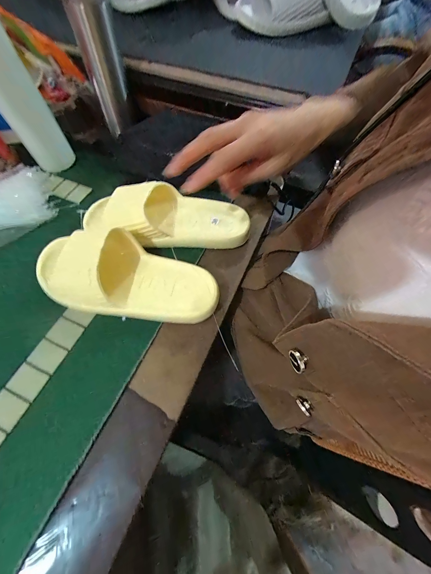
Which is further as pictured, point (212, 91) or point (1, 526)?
point (212, 91)

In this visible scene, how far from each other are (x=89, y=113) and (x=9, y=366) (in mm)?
499

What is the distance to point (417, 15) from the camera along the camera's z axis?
2.822 feet

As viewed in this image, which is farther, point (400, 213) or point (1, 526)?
point (1, 526)

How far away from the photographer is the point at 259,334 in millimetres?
298

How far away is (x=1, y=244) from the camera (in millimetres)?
333

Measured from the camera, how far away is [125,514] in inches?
7.99

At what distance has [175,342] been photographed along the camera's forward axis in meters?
0.28

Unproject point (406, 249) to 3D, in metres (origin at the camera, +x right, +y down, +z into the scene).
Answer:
(0.131, -0.025, 0.154)

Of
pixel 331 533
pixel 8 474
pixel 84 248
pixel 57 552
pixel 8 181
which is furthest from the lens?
pixel 331 533

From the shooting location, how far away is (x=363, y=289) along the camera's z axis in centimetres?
17.6

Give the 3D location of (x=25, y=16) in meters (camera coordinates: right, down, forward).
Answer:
(-0.314, -0.448, 0.370)

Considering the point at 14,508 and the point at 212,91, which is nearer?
the point at 14,508

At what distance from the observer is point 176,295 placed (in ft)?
0.94

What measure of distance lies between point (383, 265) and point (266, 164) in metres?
0.15

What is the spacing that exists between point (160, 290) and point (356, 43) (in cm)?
62.7

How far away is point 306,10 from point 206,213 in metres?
0.44

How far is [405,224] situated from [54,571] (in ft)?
1.29

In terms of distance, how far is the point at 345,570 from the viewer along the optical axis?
2.262ft

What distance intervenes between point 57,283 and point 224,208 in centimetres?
25.7

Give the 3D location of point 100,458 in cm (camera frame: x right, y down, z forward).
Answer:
(-11.5, 17.1, 22.3)

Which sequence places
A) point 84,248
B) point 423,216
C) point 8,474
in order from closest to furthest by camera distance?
point 423,216 < point 8,474 < point 84,248

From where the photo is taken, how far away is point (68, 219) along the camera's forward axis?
0.37 m
